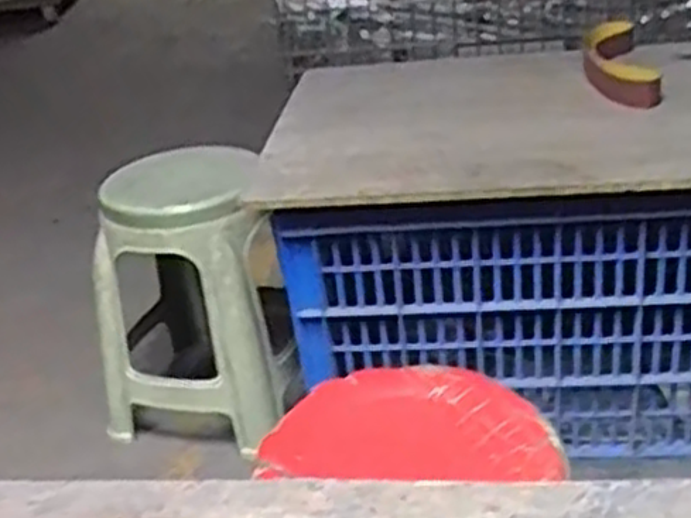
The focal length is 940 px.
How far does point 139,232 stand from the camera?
148.9 centimetres

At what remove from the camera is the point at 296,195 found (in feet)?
4.447

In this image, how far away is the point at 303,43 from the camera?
243.4cm

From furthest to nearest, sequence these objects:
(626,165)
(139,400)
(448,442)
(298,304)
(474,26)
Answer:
(474,26) > (139,400) > (298,304) > (626,165) > (448,442)

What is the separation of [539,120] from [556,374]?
410mm

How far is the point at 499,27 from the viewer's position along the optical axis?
7.599 ft

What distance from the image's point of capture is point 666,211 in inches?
51.86

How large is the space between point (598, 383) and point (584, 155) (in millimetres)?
366

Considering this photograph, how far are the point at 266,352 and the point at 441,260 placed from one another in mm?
398

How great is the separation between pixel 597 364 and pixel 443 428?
49.8 centimetres

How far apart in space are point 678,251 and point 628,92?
1.030 ft

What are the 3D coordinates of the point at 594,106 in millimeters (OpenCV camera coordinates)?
(404, -248, 1516)

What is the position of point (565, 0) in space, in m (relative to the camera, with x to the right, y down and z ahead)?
(0.532, -0.624, 2.255)

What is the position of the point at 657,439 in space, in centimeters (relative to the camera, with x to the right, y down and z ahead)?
(50.4, 29.2, 150.3)

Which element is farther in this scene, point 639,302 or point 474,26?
point 474,26

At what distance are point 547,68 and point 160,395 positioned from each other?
909mm

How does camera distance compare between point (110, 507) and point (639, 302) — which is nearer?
point (110, 507)

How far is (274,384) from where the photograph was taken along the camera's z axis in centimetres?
164.2

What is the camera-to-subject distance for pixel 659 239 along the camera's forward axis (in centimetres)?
134.4

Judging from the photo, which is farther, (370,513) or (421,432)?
(421,432)

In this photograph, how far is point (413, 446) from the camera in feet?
3.393

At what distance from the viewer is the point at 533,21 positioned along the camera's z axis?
88.90 inches

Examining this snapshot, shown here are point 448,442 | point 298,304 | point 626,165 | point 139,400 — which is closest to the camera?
point 448,442
